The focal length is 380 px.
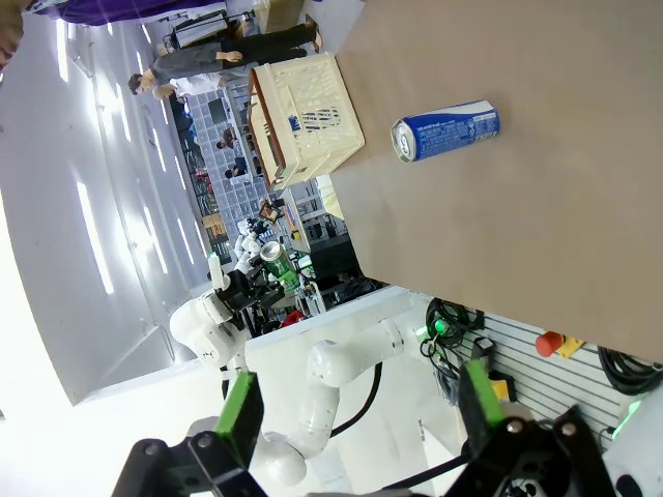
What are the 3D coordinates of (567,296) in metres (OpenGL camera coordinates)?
(0.275, -0.048, -0.389)

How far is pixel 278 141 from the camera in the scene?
0.75m

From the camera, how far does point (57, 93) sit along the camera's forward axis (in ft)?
8.37

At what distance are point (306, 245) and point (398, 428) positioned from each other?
147.8 cm

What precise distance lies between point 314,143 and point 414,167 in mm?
241

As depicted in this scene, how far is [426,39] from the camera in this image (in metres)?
0.47

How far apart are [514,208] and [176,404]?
191.8 centimetres

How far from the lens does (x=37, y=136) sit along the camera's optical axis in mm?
2108

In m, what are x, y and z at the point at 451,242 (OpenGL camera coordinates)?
(0.195, 0.024, -0.621)

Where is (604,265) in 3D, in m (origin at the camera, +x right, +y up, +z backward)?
(0.278, -0.009, -0.322)

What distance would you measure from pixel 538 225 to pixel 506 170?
0.261 ft

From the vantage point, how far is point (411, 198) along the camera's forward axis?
69.8 cm

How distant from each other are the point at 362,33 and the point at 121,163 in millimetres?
4425

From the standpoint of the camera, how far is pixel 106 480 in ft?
5.45

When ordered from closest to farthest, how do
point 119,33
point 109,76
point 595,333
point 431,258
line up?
point 595,333 → point 431,258 → point 109,76 → point 119,33

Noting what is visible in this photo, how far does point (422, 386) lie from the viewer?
210.4 cm

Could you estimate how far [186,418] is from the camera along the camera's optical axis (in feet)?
5.87

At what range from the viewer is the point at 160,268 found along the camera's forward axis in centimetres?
429.1

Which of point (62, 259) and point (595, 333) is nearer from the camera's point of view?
point (595, 333)

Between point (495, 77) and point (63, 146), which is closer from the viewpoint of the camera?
point (495, 77)

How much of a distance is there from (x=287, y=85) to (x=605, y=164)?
660 millimetres

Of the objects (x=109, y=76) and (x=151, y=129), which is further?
(x=151, y=129)

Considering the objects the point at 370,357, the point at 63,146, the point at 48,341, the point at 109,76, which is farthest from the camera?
the point at 109,76
